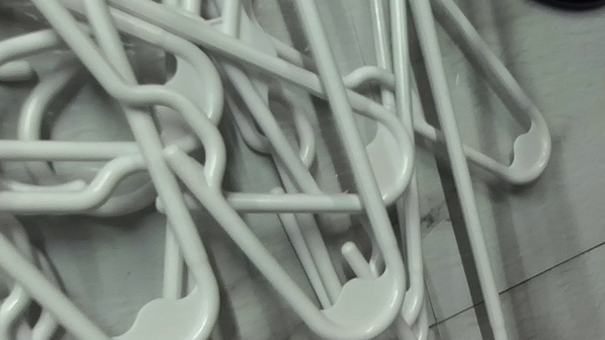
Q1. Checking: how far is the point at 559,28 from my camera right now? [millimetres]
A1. I'd estimate 380 mm.

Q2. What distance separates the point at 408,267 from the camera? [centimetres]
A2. Close to 31.7 cm.

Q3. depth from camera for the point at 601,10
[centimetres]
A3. Roughly 39.8 cm from the viewpoint.

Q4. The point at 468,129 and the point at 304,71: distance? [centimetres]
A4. Estimated: 8.4 cm.

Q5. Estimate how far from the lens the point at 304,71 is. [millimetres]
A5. It's roughly 304 mm from the lens.

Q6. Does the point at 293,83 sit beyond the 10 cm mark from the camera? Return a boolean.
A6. true

